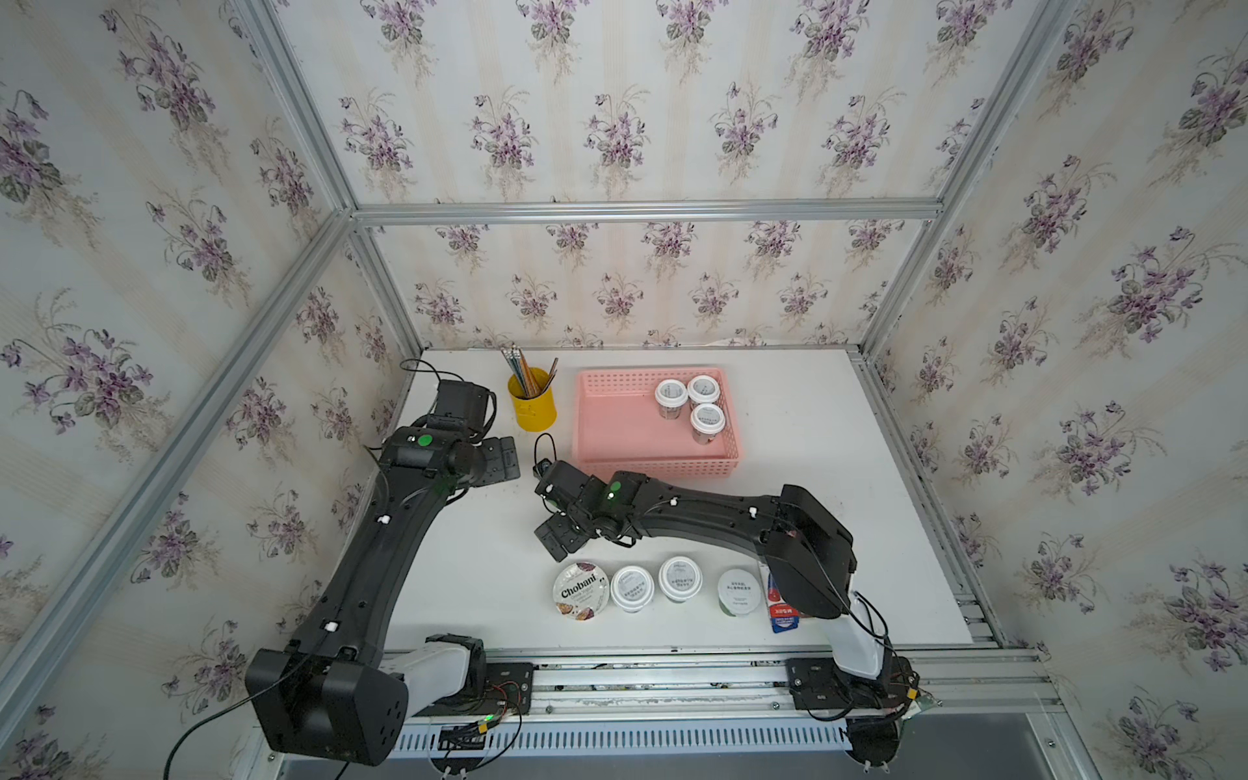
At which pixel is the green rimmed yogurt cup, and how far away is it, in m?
(738, 592), 0.789 m
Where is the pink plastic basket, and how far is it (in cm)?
(619, 426), 110.3 cm
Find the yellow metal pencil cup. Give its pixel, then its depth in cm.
(537, 411), 100.2 cm
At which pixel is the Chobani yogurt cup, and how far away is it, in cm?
(581, 590), 79.9 cm
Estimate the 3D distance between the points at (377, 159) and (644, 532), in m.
0.840
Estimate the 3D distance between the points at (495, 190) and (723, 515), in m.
0.779
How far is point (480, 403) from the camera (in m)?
0.620
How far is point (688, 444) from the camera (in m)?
1.046
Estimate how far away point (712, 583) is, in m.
0.793
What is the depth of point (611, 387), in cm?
111.2
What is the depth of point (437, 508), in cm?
51.0
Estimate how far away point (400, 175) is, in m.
0.920
